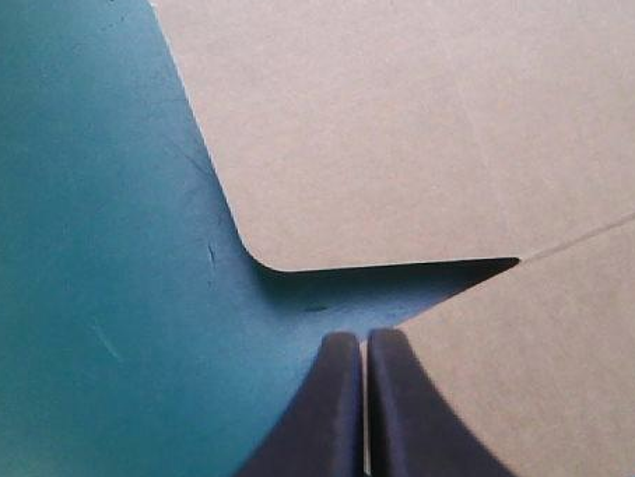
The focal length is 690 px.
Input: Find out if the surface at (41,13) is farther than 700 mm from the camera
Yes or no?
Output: No
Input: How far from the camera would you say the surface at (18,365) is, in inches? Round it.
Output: Around 12 in
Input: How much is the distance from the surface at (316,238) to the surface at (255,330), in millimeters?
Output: Around 49 mm
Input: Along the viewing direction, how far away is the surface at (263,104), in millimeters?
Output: Around 300 mm
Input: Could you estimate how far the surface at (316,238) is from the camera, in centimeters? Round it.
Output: Around 29 cm
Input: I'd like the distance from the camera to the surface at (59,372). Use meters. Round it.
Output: Around 0.30 m
